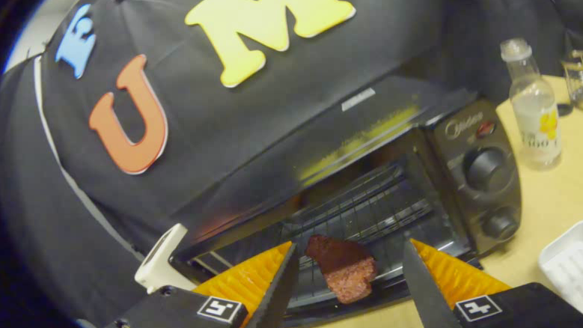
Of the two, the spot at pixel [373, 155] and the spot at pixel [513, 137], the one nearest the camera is the spot at pixel [373, 155].
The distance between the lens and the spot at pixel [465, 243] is 17 cm.
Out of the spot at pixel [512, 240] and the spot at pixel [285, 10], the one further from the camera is the spot at pixel [285, 10].
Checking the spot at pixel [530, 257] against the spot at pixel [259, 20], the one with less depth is the spot at pixel [530, 257].
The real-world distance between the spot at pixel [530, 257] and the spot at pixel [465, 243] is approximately 8 cm.
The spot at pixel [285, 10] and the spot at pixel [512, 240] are 62 cm apart.
